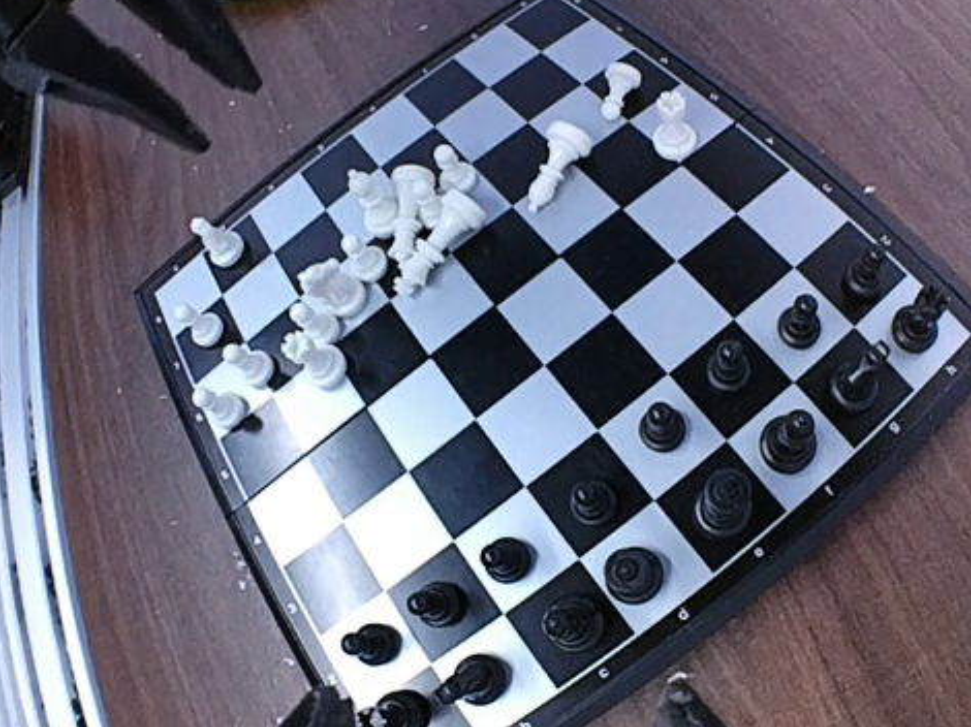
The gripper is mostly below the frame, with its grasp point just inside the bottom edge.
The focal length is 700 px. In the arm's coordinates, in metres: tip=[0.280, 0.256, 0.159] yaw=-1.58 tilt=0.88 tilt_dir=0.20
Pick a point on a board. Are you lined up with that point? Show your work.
Board: pixel (498, 389)
Spot straight below the gripper: (599, 681)
Error right in the picture ≈ -0.031 m
Error up in the picture ≈ 0.105 m
Picture right, in the arm's axes = (cos(yaw), sin(yaw)) = (cos(-1.58), sin(-1.58)) = (-0.009, -1.000)
Picture up, in the arm's axes = (-sin(yaw), cos(yaw)) = (1.000, -0.009)
Move = error right · picture right + error up · picture up = -0.031 · (-0.009, -1.000) + 0.105 · (1.000, -0.009) = (0.105, 0.030) m
Target = tip + move = (0.280, 0.256) + (0.105, 0.030) = (0.385, 0.286) m
Distance to move = √(0.105² + 0.030²) = 0.109 m
Lined up (within 0.02 m)? 0.109 ≥ 0.02, so no
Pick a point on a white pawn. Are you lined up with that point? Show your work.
White pawn: pixel (203, 327)
Spot straight below the gripper: (599, 681)
Error right in the picture ≈ -0.165 m
Error up in the picture ≈ 0.147 m
Picture right, in the arm's axes = (cos(yaw), sin(yaw)) = (cos(-1.58), sin(-1.58)) = (-0.009, -1.000)
Picture up, in the arm's axes = (-sin(yaw), cos(yaw)) = (1.000, -0.009)
Move = error right · picture right + error up · picture up = -0.165 · (-0.009, -1.000) + 0.147 · (1.000, -0.009) = (0.148, 0.164) m
Target = tip + move = (0.280, 0.256) + (0.148, 0.164) = (0.428, 0.420) m
Distance to move = √(0.148² + 0.164²) = 0.221 m
Lined up (within 0.02 m)? 0.221 ≥ 0.02, so no
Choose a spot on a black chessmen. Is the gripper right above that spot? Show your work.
Black chessmen: pixel (792, 432)
Spot straight below the gripper: (599, 681)
Error right in the picture ≈ 0.068 m
Error up in the picture ≈ 0.073 m
Picture right, in the arm's axes = (cos(yaw), sin(yaw)) = (cos(-1.58), sin(-1.58)) = (-0.009, -1.000)
Picture up, in the arm's axes = (-sin(yaw), cos(yaw)) = (1.000, -0.009)
Move = error right · picture right + error up · picture up = 0.068 · (-0.009, -1.000) + 0.073 · (1.000, -0.009) = (0.072, -0.069) m
Target = tip + move = (0.280, 0.256) + (0.072, -0.069) = (0.352, 0.187) m
Distance to move = √(0.072² + (-0.069)²) = 0.100 m
Lined up (within 0.02 m)? 0.100 ≥ 0.02, so no
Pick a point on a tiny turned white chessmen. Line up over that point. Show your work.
Tiny turned white chessmen: pixel (571, 143)
Spot straight below the gripper: (599, 681)
Error right in the picture ≈ 0.006 m (as if seen from straight overhead; perspective puts the point's pixel left of the landing spot)
Error up in the picture ≈ 0.197 m
Picture right, in the arm's axes = (cos(yaw), sin(yaw)) = (cos(-1.58), sin(-1.58)) = (-0.009, -1.000)
Picture up, in the arm's axes = (-sin(yaw), cos(yaw)) = (1.000, -0.009)
Move = error right · picture right + error up · picture up = 0.006 · (-0.009, -1.000) + 0.197 · (1.000, -0.009) = (0.197, -0.008) m
Target = tip + move = (0.280, 0.256) + (0.197, -0.008) = (0.477, 0.248) m
Distance to move = √(0.197² + (-0.008)²) = 0.197 m
Lined up already (within 0.02 m)? 0.197 ≥ 0.02, so no
